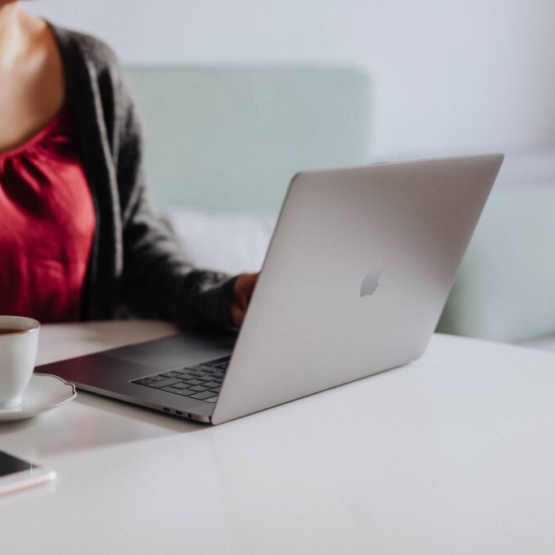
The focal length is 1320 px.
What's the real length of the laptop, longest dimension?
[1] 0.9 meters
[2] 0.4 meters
[2] 0.4 meters

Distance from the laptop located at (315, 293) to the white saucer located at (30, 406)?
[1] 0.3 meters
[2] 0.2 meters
[1] 0.3 meters

